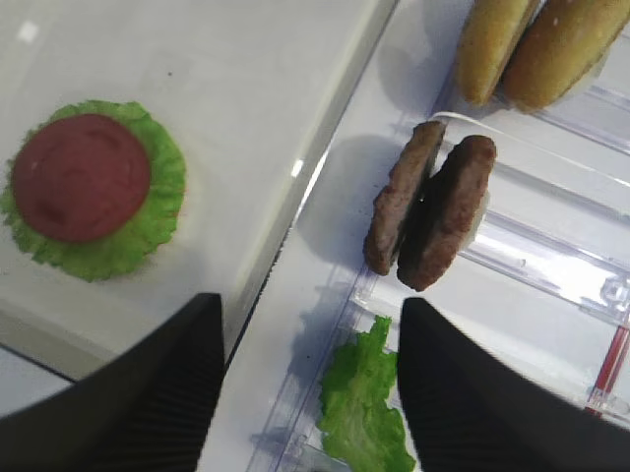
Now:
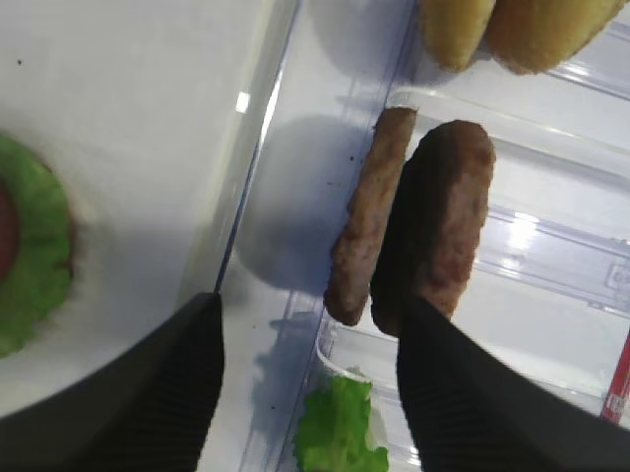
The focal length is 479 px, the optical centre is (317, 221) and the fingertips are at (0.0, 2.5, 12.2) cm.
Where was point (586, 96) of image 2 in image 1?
[584, 145]
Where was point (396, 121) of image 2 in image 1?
[429, 124]
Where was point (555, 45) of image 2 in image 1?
[546, 88]
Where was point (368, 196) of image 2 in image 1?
[404, 166]
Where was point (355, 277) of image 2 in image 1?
[389, 219]
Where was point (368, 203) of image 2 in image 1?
[403, 170]
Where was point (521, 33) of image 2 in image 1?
[525, 81]
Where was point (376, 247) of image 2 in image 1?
[406, 199]
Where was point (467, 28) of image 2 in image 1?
[485, 70]
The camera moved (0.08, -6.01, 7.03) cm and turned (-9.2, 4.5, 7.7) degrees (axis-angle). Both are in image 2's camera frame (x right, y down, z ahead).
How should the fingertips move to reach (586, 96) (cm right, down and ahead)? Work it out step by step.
Same point in image 1: (584, 145)
Lens distortion: small
With the camera's turn undone = (584, 145) rotated by (9.2, -4.5, -7.7) degrees = (530, 35)
Shift in y = 35 - 96 = -61 px
Pixels from centre = 35 - 221 = -186 px
Depth = (focal length * move down - pixels from centre * move ahead) / shift = (479 * (-6.01) - (-186) * 7.03) / (-61) = (-2878.79 - (-1307.58)) / (-61) = -1571.21 / (-61) = 25.8 cm
Right of the camera ≈ 14.3 cm
Down from the camera ≈ -6.6 cm
From the fingertips = (right, down, depth) - fingertips = (14.3, -6.6, 25.8) - (0.0, 2.5, 12.2) = (14.3, -9.1, 13.6) cm
Is that point where the fingertips would close? no
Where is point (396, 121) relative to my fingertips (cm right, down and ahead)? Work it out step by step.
Same point in image 1: (429, 124)
Lens distortion: small
With the camera's turn undone = (429, 124) rotated by (9.2, -4.5, -7.7) degrees = (375, 30)
Shift in y = 30 - 121 = -91 px
Pixels from centre = 30 - 221 = -191 px
Depth = (focal length * move down - pixels from centre * move ahead) / shift = (479 * (-6.01) - (-191) * 7.03) / (-91) = (-2878.79 - (-1342.73)) / (-91) = -1536.06 / (-91) = 16.9 cm
Right of the camera = (x - centre x) * depth / focal length = (396 - 317) * 16.9 / 479 = 2.8 cm
Down from the camera = (y - centre y) * depth / focal length = (121 - 221) * 16.9 / 479 = -3.5 cm
From the fingertips = (right, down, depth) - fingertips = (2.8, -3.5, 16.9) - (0.0, 2.5, 12.2) = (2.8, -6.0, 4.7) cm
Is that point where the fingertips would close? no
